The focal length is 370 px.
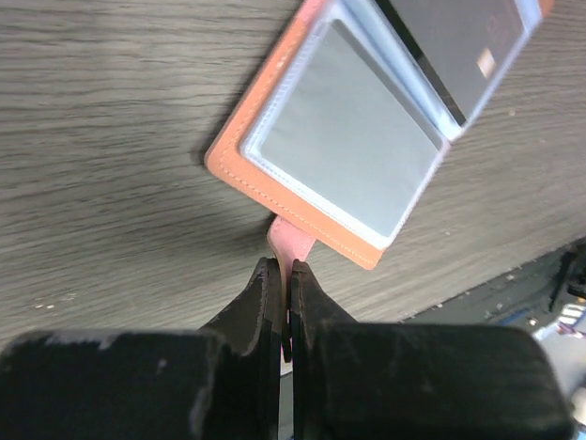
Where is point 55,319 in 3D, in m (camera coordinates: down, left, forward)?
(0.033, 0.079, 0.121)

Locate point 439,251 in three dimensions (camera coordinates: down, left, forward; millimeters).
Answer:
(20, -91, 228)

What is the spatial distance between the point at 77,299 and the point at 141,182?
4.5 centimetres

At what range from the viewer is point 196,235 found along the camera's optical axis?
13.6cm

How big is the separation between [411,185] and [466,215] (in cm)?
7.8

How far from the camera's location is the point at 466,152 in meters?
0.202

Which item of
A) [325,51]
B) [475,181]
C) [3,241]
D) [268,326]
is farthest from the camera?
[475,181]

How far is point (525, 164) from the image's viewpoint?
0.240 m

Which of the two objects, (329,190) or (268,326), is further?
(329,190)

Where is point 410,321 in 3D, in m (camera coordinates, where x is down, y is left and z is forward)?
(0.067, -0.079, 0.244)

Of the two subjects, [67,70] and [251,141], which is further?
[251,141]

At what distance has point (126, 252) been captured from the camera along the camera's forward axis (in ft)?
0.409

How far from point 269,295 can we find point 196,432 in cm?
7.2

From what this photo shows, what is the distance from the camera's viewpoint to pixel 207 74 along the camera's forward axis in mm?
116

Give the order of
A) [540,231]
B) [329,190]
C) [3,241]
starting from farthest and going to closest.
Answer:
1. [540,231]
2. [329,190]
3. [3,241]

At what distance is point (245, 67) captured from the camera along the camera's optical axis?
4.76 inches

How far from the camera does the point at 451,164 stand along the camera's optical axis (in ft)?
0.653

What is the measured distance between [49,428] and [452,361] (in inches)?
1.32

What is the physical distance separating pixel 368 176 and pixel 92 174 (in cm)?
10.3

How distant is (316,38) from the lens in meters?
0.125

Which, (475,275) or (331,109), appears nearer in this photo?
(331,109)

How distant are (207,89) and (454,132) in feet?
0.387

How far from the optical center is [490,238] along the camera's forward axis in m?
0.256
